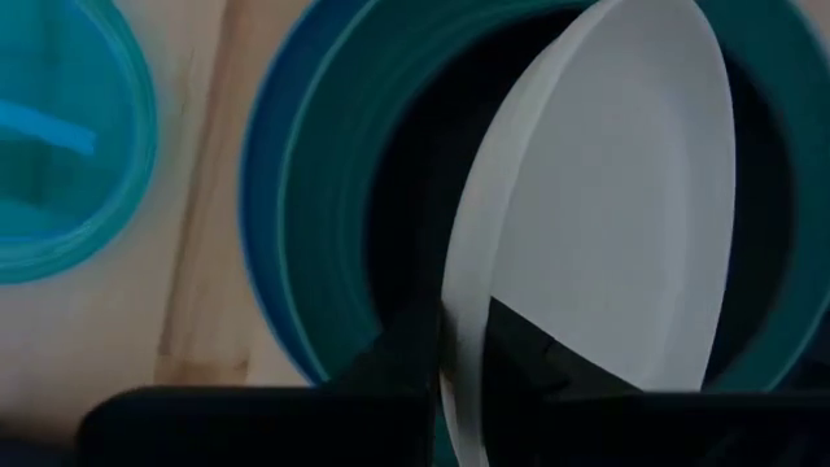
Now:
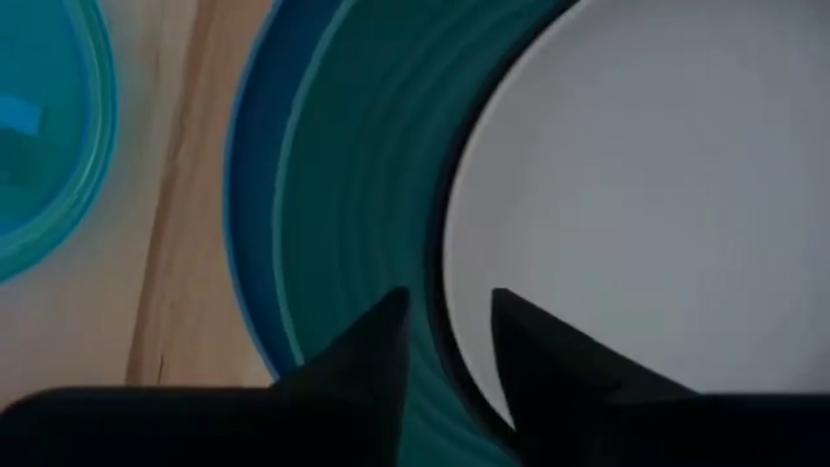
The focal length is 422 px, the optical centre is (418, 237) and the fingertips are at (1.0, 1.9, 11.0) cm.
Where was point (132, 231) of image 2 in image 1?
[165, 232]
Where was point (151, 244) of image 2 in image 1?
[179, 242]
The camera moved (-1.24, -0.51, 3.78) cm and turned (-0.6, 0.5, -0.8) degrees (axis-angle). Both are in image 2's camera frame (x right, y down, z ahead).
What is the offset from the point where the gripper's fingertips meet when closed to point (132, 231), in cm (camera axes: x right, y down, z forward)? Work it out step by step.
Same point in image 1: (165, 232)
Lens distortion: small
With the camera's turn undone = (165, 232) rotated by (0.6, -0.5, 0.8) degrees = (160, 224)
Disparity in x = 160 − 132 = 28 px
Pixels from centre = 160 − 418 = -258 px
Depth = (focal length × move right − pixels from centre × move ahead) / disparity = (422 × (-1.24) − (-258) × 3.78) / 28 = (-523.28 − (-975.24)) / 28 = 451.96 / 28 = 16.1 cm
Right of the camera = (x − centre x) × depth / focal length = (132 − 418) × 16.1 / 422 = -10.9 cm
Down from the camera = (y − centre y) × depth / focal length = (231 − 237) × 16.1 / 422 = -0.2 cm
Offset = (right, down, depth) − fingertips = (-10.9, -0.2, 16.1) − (1.0, 1.9, 11.0) = (-11.9, -2.1, 5.1) cm
Between the fingers? no
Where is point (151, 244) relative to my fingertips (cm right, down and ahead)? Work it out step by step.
Same point in image 1: (179, 242)
Lens distortion: small
With the camera's turn undone = (179, 242) rotated by (0.6, -0.5, 0.8) degrees = (174, 234)
Disparity in x = 174 − 151 = 23 px
Pixels from centre = 174 − 418 = -244 px
Depth = (focal length × move right − pixels from centre × move ahead) / disparity = (422 × (-1.24) − (-244) × 3.78) / 23 = (-523.28 − (-922.32)) / 23 = 399.04 / 23 = 17.3 cm
Right of the camera ≈ -11.1 cm
Down from the camera ≈ 0.3 cm
Offset = (right, down, depth) − fingertips = (-11.1, 0.3, 17.3) − (1.0, 1.9, 11.0) = (-12.1, -1.6, 6.3) cm
Between the fingers? no
